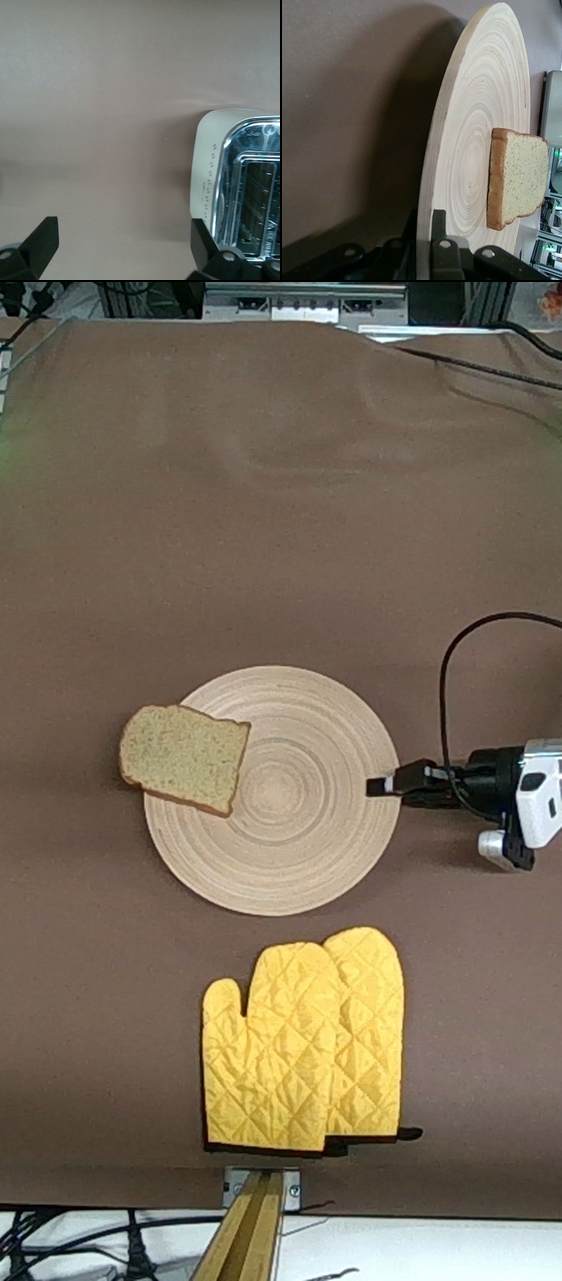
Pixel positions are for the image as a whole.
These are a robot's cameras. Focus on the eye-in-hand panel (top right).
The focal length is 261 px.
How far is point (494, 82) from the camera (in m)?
0.270
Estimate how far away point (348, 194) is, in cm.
14.0
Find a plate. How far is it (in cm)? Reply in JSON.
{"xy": [485, 116], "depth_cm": 27.2}
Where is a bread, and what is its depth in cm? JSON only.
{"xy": [517, 177], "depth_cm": 32.3}
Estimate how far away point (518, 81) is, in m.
0.319
